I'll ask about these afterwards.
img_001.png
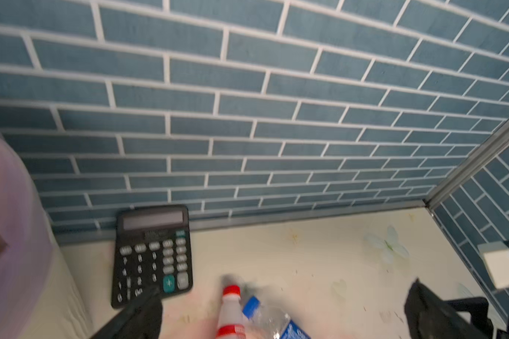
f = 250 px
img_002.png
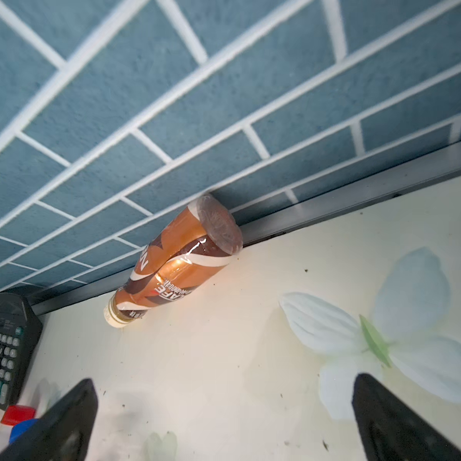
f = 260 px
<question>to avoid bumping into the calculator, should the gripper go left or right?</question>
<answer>right</answer>
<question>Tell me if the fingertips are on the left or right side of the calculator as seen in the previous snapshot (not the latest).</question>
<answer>right</answer>
